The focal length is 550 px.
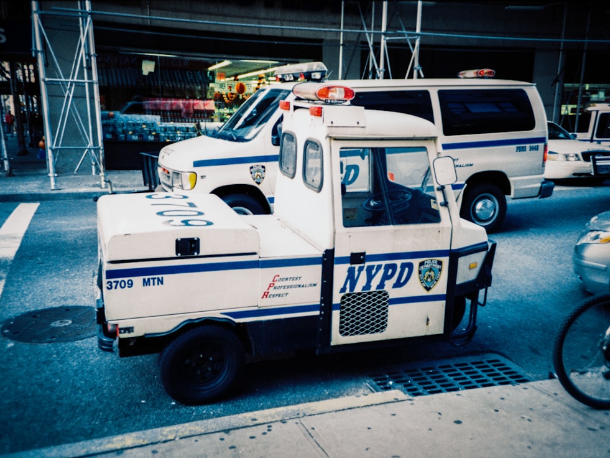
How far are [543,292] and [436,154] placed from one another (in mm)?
3136

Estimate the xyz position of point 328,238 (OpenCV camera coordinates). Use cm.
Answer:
(17, 7, 396)

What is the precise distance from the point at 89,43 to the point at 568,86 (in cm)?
1600

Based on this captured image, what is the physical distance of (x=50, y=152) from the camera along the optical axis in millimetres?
11722

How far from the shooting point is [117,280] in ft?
11.5

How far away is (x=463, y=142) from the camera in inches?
332

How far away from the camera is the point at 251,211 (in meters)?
7.76

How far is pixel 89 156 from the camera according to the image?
14.8 metres

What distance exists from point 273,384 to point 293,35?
540 inches

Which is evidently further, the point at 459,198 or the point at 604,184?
the point at 604,184

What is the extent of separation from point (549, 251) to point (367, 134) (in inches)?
207

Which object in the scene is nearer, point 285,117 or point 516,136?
point 285,117

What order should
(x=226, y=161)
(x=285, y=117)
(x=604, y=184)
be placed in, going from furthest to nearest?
(x=604, y=184) → (x=226, y=161) → (x=285, y=117)

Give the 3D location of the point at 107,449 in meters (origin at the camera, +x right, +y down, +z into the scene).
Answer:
(-1.15, 1.29, 3.20)

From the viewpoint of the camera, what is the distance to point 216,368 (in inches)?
155

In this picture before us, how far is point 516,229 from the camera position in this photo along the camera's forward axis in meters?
9.40

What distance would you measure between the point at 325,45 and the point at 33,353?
13.9 m

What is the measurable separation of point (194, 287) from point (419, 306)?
1764mm

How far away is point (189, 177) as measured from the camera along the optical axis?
24.4 ft

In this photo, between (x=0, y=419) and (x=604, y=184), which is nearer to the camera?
(x=0, y=419)

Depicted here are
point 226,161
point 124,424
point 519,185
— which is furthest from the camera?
point 519,185

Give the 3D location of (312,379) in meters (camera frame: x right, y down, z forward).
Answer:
(0.06, 1.21, 4.38)

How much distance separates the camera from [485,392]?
393cm
